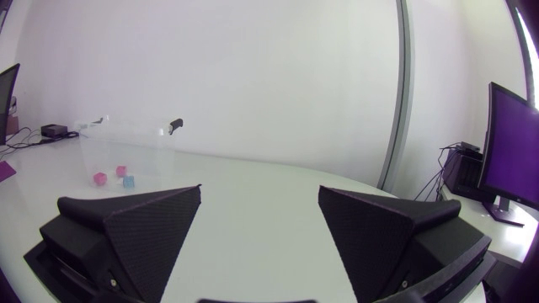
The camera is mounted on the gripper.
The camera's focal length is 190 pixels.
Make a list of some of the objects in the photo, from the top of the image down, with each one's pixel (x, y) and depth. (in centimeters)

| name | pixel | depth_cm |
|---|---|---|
| clear plastic container | [145, 147] | 36.4 |
| pink cube | [121, 172] | 36.7 |
| pink cube | [99, 178] | 35.8 |
| blue cube | [128, 181] | 37.7 |

